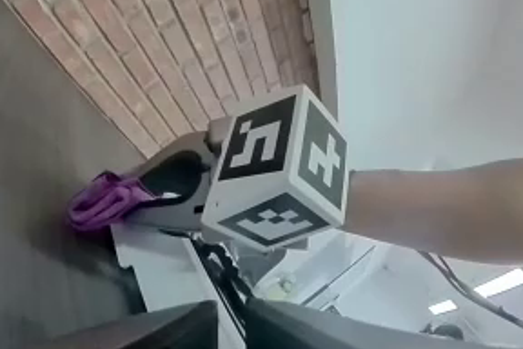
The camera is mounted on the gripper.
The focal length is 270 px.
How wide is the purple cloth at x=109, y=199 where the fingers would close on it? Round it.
4 centimetres
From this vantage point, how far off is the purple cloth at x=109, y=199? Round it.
24 centimetres
